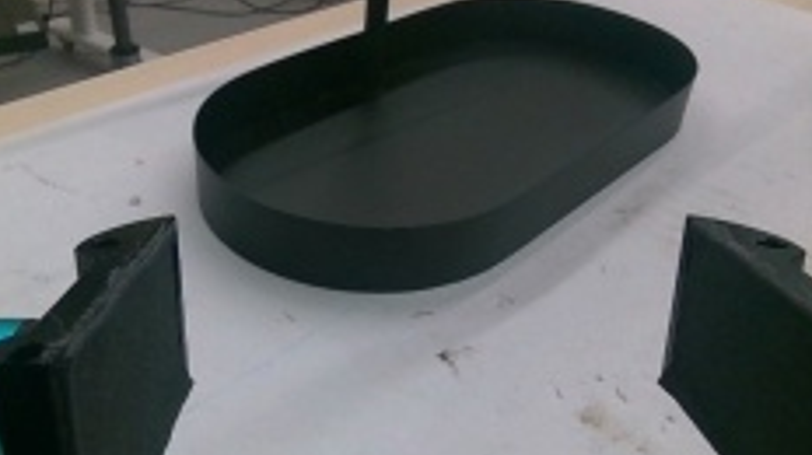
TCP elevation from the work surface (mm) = 109
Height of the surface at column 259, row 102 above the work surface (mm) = 18
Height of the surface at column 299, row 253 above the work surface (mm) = 15
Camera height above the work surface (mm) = 181
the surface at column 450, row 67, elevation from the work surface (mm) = 0
